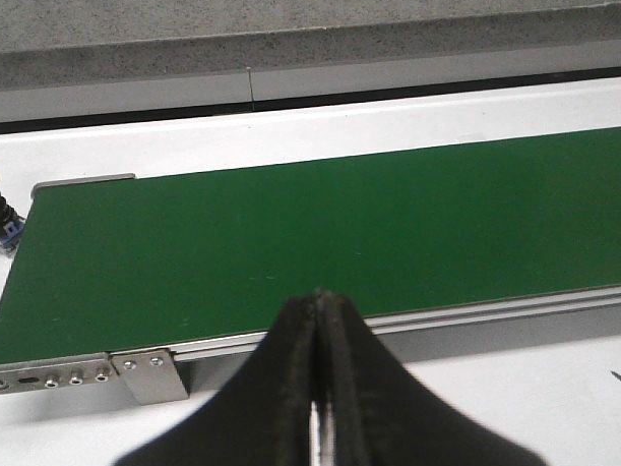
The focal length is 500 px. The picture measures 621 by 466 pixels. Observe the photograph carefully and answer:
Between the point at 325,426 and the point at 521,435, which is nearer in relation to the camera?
the point at 325,426

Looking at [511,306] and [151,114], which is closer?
[511,306]

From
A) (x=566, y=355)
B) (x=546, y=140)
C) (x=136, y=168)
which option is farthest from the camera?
(x=136, y=168)

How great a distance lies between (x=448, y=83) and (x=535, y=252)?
30.1cm

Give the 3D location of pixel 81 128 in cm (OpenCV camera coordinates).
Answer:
(-24.7, -11.3, 54.0)

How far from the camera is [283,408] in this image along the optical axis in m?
0.07

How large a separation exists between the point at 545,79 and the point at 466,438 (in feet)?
2.01

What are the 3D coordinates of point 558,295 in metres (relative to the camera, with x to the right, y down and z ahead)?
(0.154, 0.039, 0.312)

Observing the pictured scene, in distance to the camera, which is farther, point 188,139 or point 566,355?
point 188,139

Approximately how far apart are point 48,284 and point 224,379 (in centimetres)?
13.3

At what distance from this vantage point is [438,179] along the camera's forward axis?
38.4 cm

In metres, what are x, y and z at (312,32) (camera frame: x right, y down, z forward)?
(0.002, -0.199, 0.489)

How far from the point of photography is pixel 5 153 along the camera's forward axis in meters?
0.52

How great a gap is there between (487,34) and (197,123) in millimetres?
323

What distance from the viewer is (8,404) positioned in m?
0.35

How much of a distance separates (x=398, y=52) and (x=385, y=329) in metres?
0.33

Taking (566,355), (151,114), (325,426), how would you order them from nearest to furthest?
(325,426)
(566,355)
(151,114)

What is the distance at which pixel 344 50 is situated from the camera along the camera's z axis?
51.1cm

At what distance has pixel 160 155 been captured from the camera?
1.677 ft

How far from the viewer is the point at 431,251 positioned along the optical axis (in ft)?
1.11

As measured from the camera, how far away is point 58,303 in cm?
32.0

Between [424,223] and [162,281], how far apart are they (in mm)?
184

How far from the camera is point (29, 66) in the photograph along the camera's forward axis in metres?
0.48
